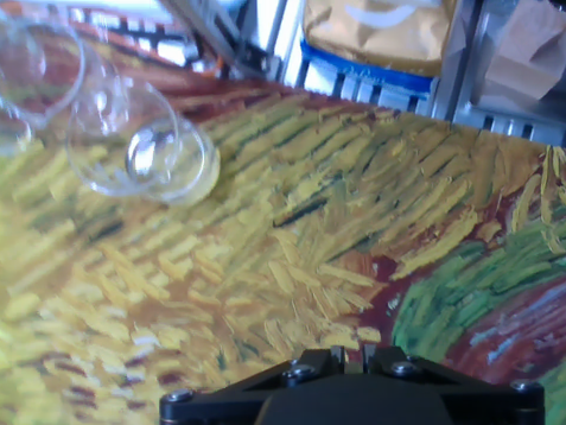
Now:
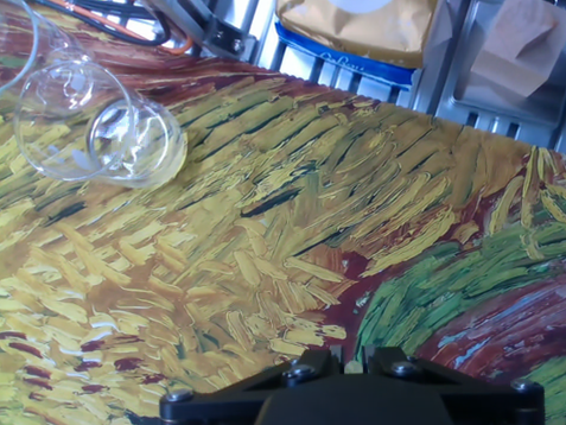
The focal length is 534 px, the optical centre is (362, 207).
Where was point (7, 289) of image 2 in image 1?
[51, 310]
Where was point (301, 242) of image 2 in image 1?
[333, 249]
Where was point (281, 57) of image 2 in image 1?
[305, 74]
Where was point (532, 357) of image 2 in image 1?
[561, 349]
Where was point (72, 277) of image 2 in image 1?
[114, 295]
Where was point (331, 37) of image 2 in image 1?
[355, 50]
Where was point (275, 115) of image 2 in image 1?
[302, 129]
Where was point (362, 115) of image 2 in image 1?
[384, 125]
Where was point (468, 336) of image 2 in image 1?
[498, 332]
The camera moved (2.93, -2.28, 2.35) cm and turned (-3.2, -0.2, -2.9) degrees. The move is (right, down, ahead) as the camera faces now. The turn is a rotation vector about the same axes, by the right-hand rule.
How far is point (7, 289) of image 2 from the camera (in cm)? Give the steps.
Same point in image 1: (51, 310)
Lens distortion: small
Without the rotation = (51, 310) rotated by (3.2, 0.2, 2.9) degrees = (52, 264)
Parallax in x = 52 - 7 = 45 px
Pixels from centre = 52 - 362 = -310 px
Depth = (focal length × move right - pixels from centre × move ahead) / parallax = (534 × 2.93 - (-310) × 2.35) / 45 = (1564.62 - (-728.5)) / 45 = 2293.12 / 45 = 51.0 cm
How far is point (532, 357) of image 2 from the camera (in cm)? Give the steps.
Same point in image 1: (561, 349)
Lens distortion: small
Without the rotation = (561, 349) rotated by (3.2, 0.2, 2.9) degrees = (554, 327)
Parallax in y = 327 - 357 = -30 px
Pixels from centre = 327 - 207 = 120 px
Depth = (focal length × move down - pixels from centre × move ahead) / parallax = (534 × (-2.28) - 120 × 2.35) / (-30) = (-1217.52 - 282) / (-30) = -1499.52 / (-30) = 50.0 cm
